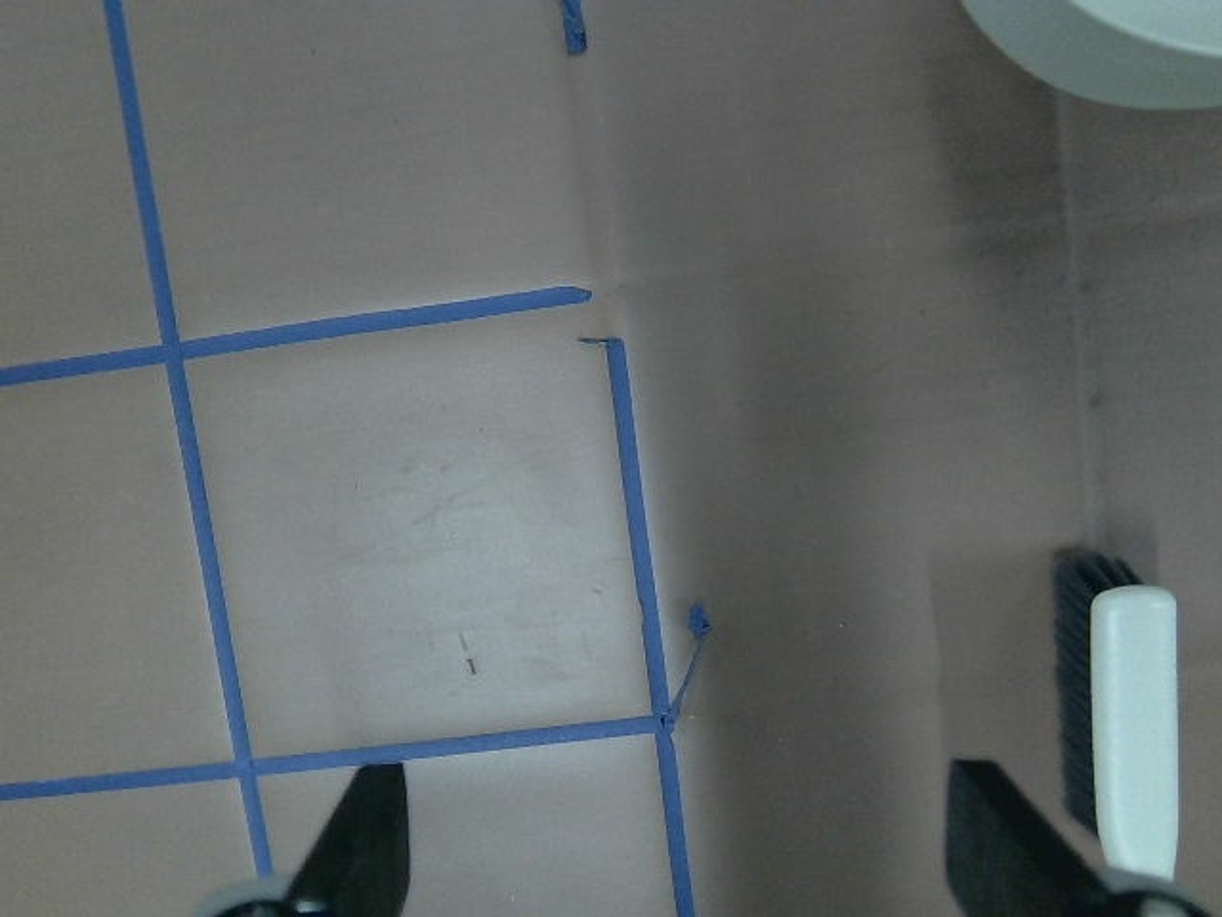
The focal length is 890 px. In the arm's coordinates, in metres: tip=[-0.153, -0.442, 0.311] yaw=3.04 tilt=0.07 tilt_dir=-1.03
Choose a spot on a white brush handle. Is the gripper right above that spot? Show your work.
White brush handle: at (1135, 711)
Spot straight below the gripper: (669, 534)
Offset right in the image ≈ 0.219 m
Offset up in the image ≈ -0.082 m
Image right, in the arm's axes = (cos(yaw), sin(yaw)) = (cos(3.04), sin(3.04)) = (-0.995, 0.101)
Image up, in the arm's axes = (-sin(yaw), cos(yaw)) = (-0.101, -0.995)
Move = offset right * image right + offset up * image up = 0.219 * (-0.995, 0.101) + (-0.082) * (-0.101, -0.995) = (-0.210, 0.104) m
Goal = tip + move = (-0.153, -0.442) + (-0.210, 0.104) = (-0.363, -0.338) m
Distance to move = sqrt((-0.210)^2 + 0.104^2) = 0.234 m
Lined up (within 0.02 m)? 0.234 >= 0.02, so no
